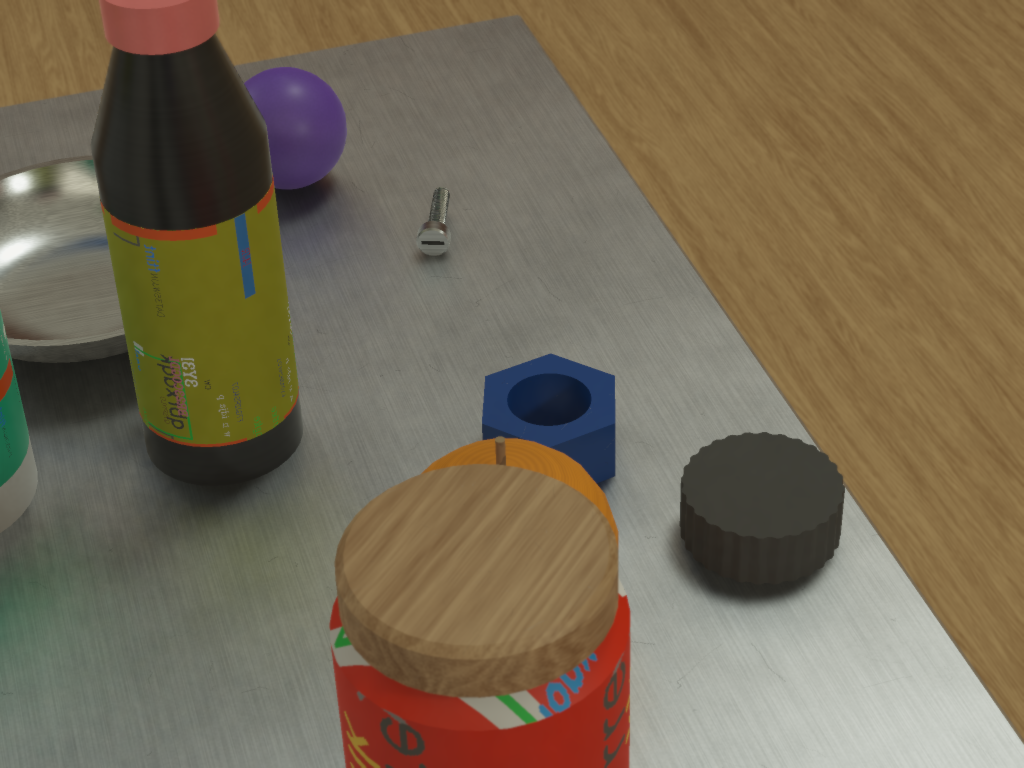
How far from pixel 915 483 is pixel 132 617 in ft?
4.209

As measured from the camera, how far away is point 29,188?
0.693 metres

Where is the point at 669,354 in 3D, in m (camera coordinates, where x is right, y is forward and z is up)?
(0.050, 0.640, 0.009)

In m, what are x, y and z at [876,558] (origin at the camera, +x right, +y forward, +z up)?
(0.101, 0.563, -0.049)

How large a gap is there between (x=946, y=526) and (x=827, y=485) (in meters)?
1.184

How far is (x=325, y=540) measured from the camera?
1.889 feet

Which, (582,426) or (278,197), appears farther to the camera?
(278,197)

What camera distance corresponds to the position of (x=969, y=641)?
5.257 ft

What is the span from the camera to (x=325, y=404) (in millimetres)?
625

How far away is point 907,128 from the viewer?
87.33 inches

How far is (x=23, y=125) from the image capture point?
765mm

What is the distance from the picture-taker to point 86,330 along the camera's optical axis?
65.3 cm

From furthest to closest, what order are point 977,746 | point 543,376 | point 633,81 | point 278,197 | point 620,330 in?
point 633,81 > point 278,197 > point 620,330 > point 543,376 > point 977,746

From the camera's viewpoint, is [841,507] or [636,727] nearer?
[636,727]

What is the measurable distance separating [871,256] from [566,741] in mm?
1653

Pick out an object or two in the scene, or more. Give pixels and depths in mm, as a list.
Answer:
- ball (299, 124): 695 mm
- nut (554, 403): 607 mm

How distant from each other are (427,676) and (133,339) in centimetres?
20.1

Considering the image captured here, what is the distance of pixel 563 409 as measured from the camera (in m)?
0.608
